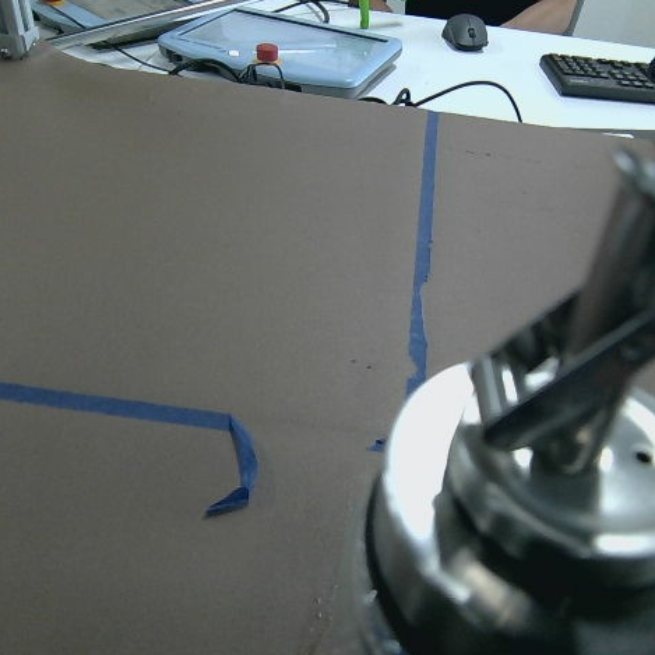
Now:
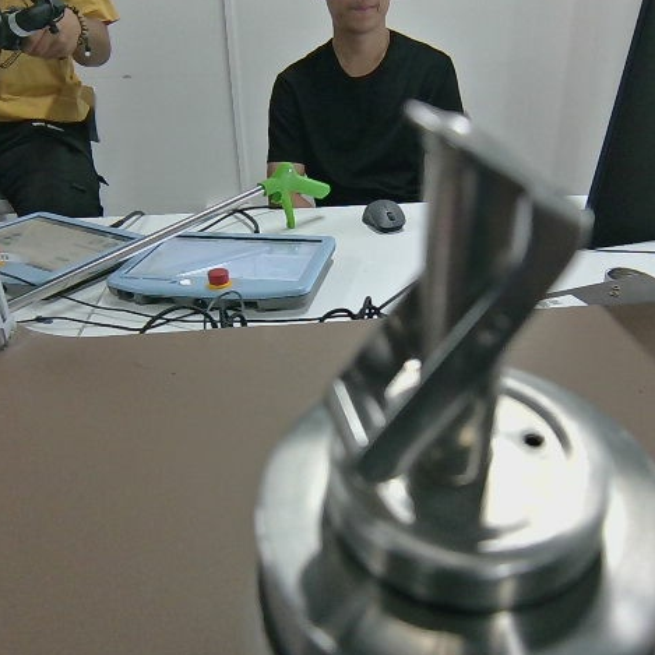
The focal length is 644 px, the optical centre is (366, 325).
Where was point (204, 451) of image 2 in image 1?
[181, 180]
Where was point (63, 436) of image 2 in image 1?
[53, 140]
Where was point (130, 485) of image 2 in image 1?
[100, 191]
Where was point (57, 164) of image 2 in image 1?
out of view
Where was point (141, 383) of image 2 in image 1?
[144, 114]
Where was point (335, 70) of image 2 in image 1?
out of view
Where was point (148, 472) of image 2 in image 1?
[121, 185]
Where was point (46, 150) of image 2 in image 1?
out of view
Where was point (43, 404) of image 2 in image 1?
[45, 112]
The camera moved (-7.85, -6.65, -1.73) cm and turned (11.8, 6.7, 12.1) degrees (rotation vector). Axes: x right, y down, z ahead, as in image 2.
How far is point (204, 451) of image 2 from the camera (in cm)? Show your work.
Same point in image 1: (181, 180)
Lens distortion: small
With the camera's turn undone = (181, 180) rotated by (-11.8, -6.7, -12.1) degrees = (88, 362)
Parallax in x = 88 − 204 = -116 px
Pixels from centre = 88 − 366 = -278 px
Depth = (focal length × move right − pixels from centre × move ahead) ÷ parallax = (644 × (-7.85) − (-278) × (-1.73)) ÷ (-116) = (-5055.4 − 480.94) ÷ (-116) = -5536.34 ÷ (-116) = 47.7 cm
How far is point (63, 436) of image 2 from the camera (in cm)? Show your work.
Same point in image 1: (53, 140)
Lens distortion: small
With the camera's turn undone = (53, 140) rotated by (-11.8, -6.7, -12.1) degrees = (-55, 348)
Parallax in x = -55 − 63 = -118 px
Pixels from centre = -55 − 366 = -421 px
Depth = (focal length × move right − pixels from centre × move ahead) ÷ parallax = (644 × (-7.85) − (-421) × (-1.73)) ÷ (-118) = (-5055.4 − 728.33) ÷ (-118) = -5783.73 ÷ (-118) = 49.0 cm
